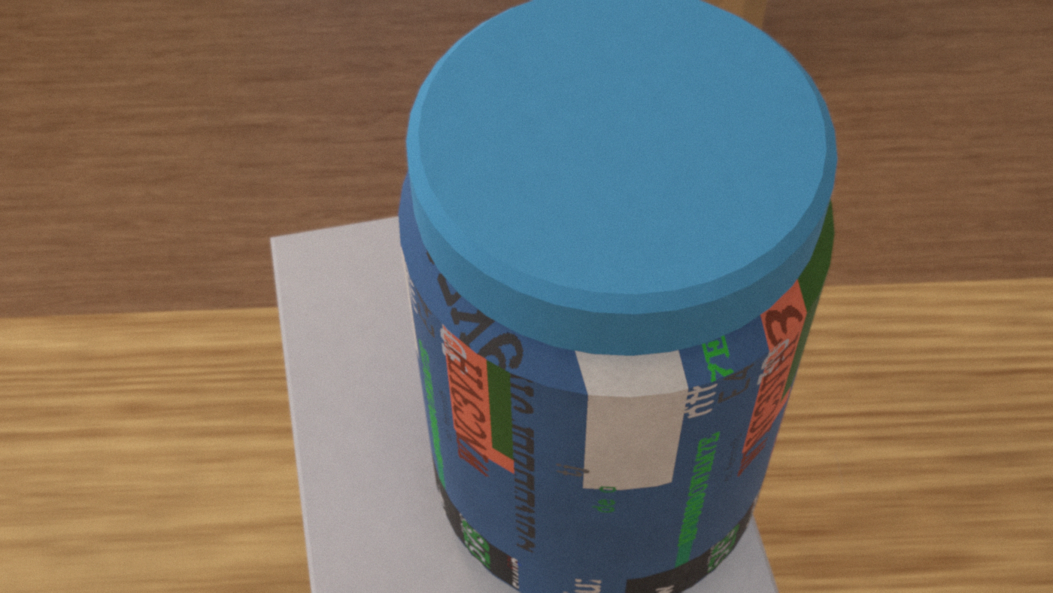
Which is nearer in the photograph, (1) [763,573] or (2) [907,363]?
(1) [763,573]

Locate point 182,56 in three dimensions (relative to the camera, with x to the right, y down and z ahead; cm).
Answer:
(-47.1, -32.9, 179.4)

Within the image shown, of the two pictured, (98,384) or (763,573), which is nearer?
(763,573)

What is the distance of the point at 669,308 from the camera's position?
0.599 ft

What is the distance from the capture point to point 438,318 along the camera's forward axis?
20.4 centimetres

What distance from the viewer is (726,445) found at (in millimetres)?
219

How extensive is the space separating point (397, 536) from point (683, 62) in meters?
0.13

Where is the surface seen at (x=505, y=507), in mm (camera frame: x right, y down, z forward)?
(-4, 39, 240)

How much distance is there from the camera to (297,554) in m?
0.59

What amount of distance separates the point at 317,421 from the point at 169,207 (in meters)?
1.41

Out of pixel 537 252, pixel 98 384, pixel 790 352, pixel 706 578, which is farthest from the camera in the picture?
pixel 98 384

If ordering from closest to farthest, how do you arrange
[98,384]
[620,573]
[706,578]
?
[620,573] < [706,578] < [98,384]

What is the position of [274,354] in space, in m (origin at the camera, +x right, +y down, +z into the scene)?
(-0.126, 0.029, 0.654)

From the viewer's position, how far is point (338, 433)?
0.977 feet

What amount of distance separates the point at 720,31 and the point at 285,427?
45.7 centimetres

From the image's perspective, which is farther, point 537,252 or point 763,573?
point 763,573

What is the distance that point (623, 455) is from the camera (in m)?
0.21

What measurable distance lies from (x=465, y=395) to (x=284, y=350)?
108 millimetres

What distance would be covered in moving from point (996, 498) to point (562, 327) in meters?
0.48

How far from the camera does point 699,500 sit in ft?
0.76

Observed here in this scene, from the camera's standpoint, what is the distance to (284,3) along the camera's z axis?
1850 mm

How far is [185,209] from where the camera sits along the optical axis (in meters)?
1.64

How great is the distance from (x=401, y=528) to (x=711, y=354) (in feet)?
0.37
